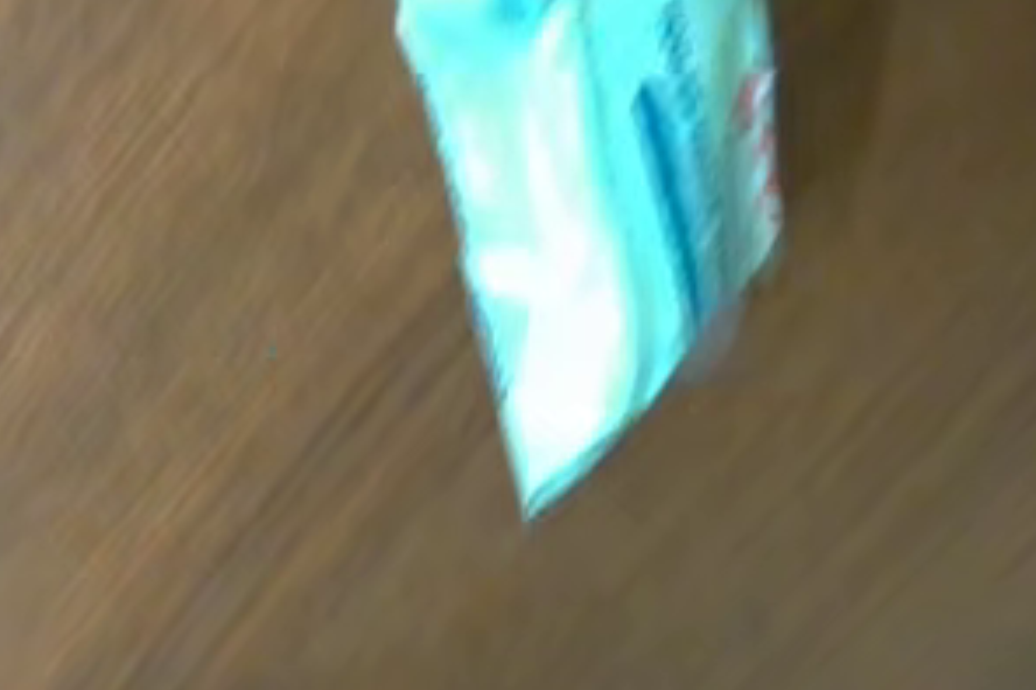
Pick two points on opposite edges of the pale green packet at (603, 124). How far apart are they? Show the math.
Actual size: about 6.3 cm
Endpoints: (441, 167), (777, 80)
Size in pixels = sqrt((777 - 441)^2 + (167 - 80)^2) = 347 px
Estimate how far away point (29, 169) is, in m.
0.213
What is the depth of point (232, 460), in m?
0.250
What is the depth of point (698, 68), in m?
0.192
